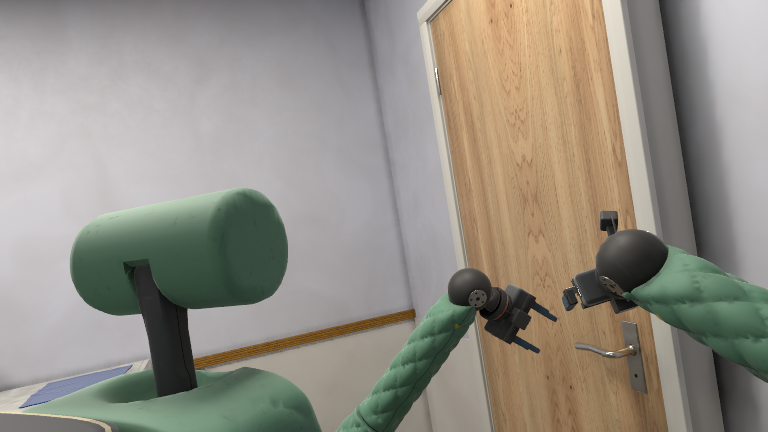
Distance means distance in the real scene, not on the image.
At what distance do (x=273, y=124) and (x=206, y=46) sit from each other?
47.1cm

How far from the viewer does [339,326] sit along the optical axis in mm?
2596

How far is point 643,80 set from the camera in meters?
1.007

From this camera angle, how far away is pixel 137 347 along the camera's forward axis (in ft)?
7.661

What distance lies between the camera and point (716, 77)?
3.097 feet

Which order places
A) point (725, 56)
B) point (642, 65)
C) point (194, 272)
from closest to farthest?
1. point (194, 272)
2. point (725, 56)
3. point (642, 65)

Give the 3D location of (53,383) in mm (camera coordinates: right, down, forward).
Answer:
(-1354, 686, 2136)

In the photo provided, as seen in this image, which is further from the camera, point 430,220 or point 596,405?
point 430,220

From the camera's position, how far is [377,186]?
269.5 centimetres

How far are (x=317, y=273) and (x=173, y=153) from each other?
0.879m

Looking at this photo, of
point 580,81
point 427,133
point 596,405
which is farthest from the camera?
point 427,133

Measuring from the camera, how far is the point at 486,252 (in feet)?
5.394

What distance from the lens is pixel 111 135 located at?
7.652ft

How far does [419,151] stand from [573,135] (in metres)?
1.186

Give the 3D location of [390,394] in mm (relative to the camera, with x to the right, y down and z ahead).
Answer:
(13, 356, 1042)

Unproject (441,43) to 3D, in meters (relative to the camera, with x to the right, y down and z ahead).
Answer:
(0.189, -0.566, 1.710)

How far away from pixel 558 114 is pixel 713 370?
0.621 m

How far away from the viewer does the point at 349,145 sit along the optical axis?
265.8 centimetres

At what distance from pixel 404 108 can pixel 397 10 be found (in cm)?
42.6

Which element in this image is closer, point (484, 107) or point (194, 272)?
point (194, 272)

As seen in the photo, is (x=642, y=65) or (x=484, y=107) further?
(x=484, y=107)

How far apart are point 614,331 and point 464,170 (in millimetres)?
726

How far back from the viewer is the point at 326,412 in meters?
2.571
